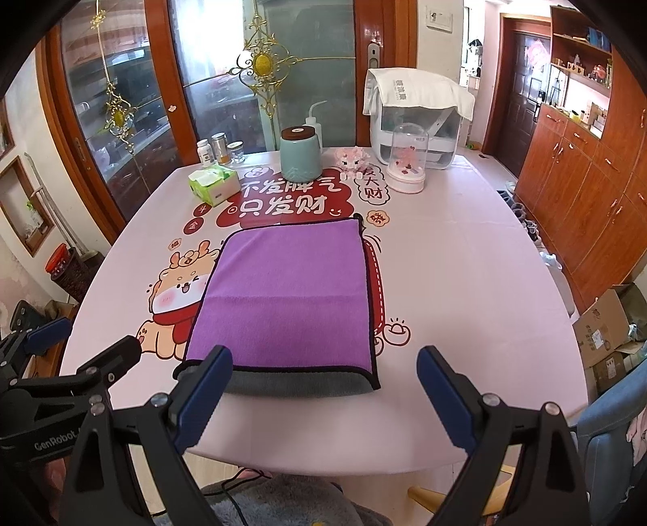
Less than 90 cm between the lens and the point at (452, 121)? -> Yes.
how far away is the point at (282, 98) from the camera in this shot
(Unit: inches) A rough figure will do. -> It's about 27 in away.
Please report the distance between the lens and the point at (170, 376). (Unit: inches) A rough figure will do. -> About 13 in.
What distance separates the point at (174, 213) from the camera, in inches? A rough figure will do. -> Around 24 in.
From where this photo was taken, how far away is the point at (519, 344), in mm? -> It's about 319 mm away.
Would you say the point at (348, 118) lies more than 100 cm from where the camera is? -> No.
